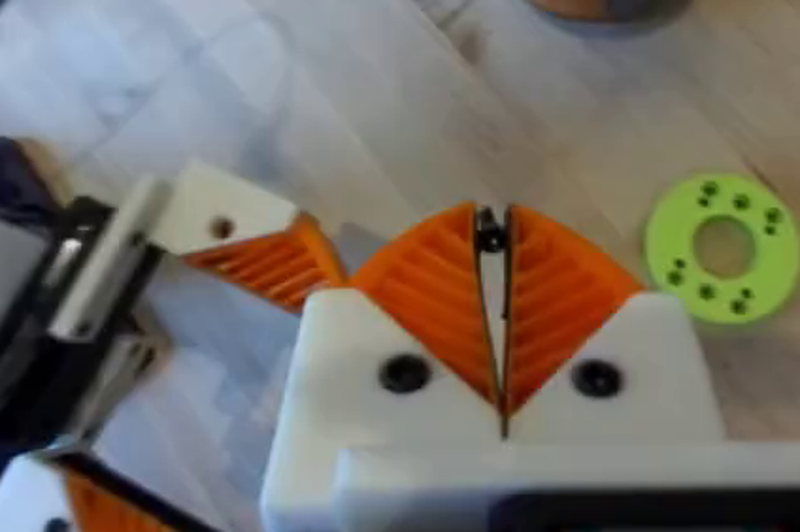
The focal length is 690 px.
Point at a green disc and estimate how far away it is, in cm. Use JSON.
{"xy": [738, 300], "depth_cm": 40.1}
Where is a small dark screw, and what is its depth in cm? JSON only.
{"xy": [597, 376], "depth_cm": 14.4}
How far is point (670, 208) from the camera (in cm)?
41.4
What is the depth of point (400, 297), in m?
0.17
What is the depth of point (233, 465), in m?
0.44
